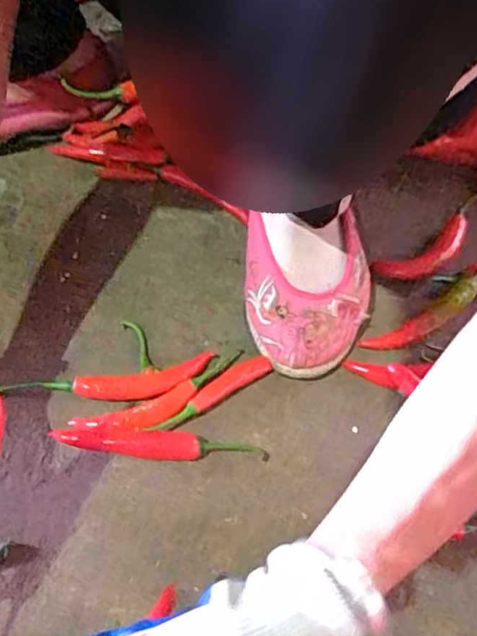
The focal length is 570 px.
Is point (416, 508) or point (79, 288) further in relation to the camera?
point (79, 288)

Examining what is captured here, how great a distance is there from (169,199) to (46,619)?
37.0 cm

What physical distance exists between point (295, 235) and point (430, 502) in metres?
0.256

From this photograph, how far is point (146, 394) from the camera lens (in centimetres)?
41.3

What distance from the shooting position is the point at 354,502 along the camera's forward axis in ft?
0.902

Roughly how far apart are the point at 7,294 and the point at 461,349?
0.336 m

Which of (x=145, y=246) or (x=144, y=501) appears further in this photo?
(x=145, y=246)

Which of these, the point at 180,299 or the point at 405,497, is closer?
the point at 405,497

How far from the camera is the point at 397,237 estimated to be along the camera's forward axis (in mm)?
555

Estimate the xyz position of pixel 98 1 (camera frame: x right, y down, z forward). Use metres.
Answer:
(-0.121, -0.255, 0.528)

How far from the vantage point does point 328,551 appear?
242 mm

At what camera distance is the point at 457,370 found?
31.3cm

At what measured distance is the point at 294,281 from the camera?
448mm

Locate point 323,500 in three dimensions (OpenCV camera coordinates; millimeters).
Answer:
(59, 128, 389)

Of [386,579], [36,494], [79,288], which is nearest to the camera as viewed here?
[386,579]

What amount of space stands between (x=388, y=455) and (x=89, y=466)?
0.675 ft

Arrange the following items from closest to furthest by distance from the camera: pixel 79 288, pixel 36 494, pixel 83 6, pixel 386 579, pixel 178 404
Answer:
pixel 386 579, pixel 36 494, pixel 178 404, pixel 79 288, pixel 83 6

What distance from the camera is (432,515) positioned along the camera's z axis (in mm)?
251

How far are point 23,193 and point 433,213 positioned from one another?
1.202ft

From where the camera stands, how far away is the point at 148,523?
36.0cm

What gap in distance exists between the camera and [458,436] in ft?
0.891

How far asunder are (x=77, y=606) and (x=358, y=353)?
0.286 m

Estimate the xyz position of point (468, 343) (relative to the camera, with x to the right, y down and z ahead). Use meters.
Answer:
(0.119, 0.017, 0.322)
